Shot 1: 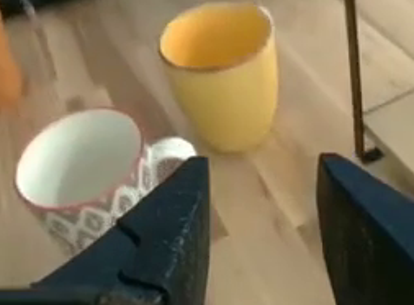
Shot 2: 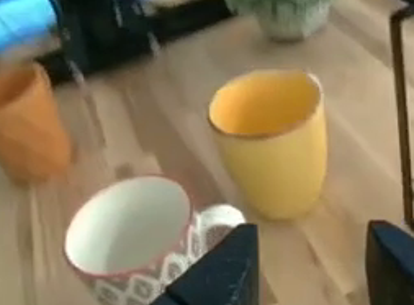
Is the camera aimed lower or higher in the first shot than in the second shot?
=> lower
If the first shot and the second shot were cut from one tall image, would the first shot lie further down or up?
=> down
